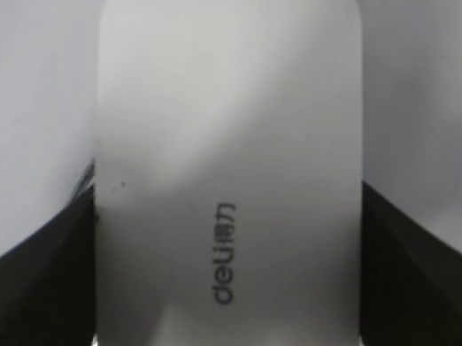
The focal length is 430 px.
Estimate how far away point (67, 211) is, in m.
0.099
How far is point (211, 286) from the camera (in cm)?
9.7
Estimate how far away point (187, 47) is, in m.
0.098
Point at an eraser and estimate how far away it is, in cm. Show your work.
Pixel: (227, 143)
Opposite edges: (96, 155), (361, 155)
Apparent span = 361 - 96 = 265 px
True span ≈ 6.0 cm
Depth = focal length * true span / apparent span = 430 * 6.0 / 265 = 9.7 cm
